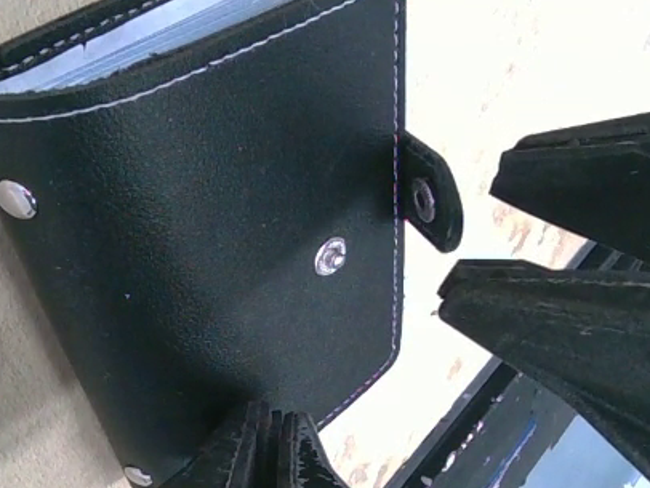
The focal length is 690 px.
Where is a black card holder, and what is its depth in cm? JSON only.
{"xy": [215, 181], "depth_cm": 11.5}
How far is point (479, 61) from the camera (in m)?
0.215
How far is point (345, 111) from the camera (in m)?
0.128
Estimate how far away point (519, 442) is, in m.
0.402
